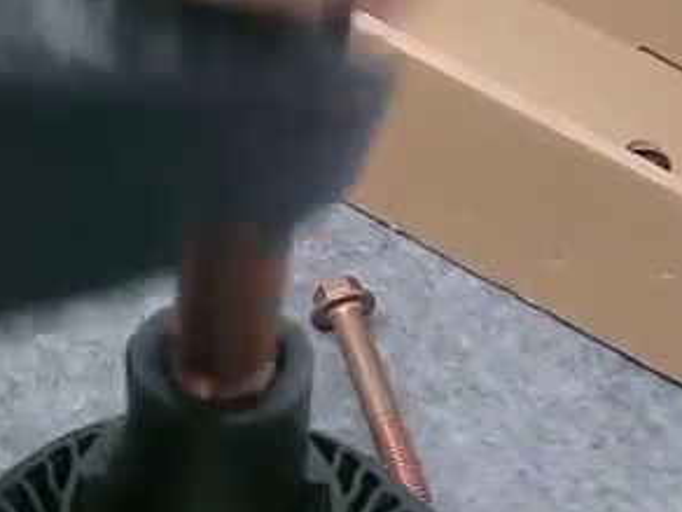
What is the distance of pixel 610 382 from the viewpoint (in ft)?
1.14

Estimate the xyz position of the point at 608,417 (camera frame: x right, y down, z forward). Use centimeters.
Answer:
(8.4, 5.1, 33.9)

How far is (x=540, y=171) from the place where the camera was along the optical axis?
324 millimetres

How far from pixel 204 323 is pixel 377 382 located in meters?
0.21

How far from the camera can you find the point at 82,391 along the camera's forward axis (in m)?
0.28

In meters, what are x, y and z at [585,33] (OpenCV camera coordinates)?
(0.109, -0.099, 0.479)

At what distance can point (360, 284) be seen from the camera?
12.75 inches

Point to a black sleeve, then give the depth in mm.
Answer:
[213, 457], 106 mm

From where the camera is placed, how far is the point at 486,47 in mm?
449

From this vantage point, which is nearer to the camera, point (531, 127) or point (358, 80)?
point (358, 80)

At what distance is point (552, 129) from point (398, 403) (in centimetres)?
9.2

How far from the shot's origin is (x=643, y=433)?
33.9 centimetres

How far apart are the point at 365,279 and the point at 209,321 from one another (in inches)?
9.63

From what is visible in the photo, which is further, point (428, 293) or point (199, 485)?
point (428, 293)

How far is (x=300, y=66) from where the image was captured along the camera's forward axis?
85 mm

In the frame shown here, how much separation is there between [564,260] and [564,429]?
5.3 centimetres

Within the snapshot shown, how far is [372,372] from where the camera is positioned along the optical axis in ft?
1.00

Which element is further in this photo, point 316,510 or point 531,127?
point 531,127
